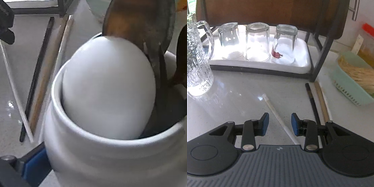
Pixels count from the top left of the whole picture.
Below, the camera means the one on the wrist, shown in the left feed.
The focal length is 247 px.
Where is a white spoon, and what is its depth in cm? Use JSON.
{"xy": [108, 87], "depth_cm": 8.7}
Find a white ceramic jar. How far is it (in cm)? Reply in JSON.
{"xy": [118, 157], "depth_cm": 8.1}
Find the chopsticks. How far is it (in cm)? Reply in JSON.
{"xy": [48, 66], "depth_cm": 31.2}
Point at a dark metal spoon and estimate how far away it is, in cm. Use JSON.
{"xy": [142, 2], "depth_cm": 8.8}
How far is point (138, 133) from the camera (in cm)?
9.0
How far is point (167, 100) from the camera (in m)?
0.093
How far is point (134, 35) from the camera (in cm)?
9.2
